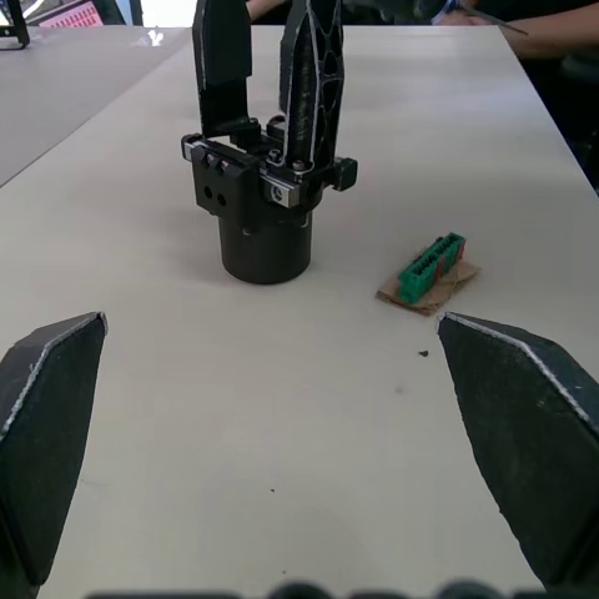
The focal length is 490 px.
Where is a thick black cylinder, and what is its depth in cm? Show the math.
Position in the image: (272, 255)
Edges: (221, 253), (309, 247)
Span in the image = √((309 − 221)² + (253 − 247)²) = 88 px
Physical span ≈ 4.5 cm
Distance from the camera = focal length × physical span ÷ span in the image = 490 × 4.5 ÷ 88 = 25.1 cm
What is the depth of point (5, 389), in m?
0.067
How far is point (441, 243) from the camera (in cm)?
24.1
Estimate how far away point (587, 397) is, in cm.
6.5
